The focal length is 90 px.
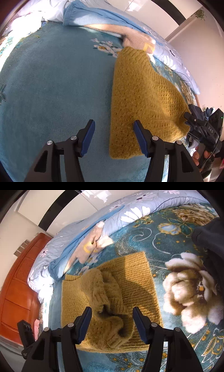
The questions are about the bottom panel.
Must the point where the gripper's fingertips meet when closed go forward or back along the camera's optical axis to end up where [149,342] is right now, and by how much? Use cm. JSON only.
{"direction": "back", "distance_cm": 7.0}

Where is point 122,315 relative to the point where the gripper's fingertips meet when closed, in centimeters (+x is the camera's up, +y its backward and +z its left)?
(-1.3, -0.9, -1.8)

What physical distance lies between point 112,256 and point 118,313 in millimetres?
197

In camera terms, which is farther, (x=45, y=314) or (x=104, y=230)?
(x=45, y=314)

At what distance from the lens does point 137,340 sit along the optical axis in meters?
0.116

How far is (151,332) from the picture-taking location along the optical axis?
6.6 centimetres

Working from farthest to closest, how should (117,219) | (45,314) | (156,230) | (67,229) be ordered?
(67,229), (45,314), (117,219), (156,230)

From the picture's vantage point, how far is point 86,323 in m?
0.087

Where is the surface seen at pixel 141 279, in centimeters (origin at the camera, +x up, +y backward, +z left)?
(1.2, -15.6, -5.6)

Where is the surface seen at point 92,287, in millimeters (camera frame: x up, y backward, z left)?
(-2, -160, 37)

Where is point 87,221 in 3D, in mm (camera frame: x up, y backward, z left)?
(821, -827, 302)

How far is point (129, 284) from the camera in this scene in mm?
163

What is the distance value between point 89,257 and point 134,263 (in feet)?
0.877

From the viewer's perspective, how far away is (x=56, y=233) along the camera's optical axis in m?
1.286

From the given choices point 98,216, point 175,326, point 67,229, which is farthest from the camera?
point 67,229

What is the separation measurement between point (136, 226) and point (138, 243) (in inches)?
4.65

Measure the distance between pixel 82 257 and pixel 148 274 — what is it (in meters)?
0.295

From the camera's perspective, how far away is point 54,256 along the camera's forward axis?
0.697 meters

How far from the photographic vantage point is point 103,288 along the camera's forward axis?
0.495 ft

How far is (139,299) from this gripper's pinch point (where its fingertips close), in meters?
0.052

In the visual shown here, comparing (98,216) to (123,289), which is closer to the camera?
(123,289)

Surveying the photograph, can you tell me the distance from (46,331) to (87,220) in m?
1.264

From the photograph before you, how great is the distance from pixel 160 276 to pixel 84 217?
5.646 feet

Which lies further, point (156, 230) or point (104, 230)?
point (104, 230)

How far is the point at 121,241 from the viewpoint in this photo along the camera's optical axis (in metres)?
0.282

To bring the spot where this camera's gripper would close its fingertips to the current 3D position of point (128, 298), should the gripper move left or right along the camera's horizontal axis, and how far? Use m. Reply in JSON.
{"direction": "right", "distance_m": 0.029}

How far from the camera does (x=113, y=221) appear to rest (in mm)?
311
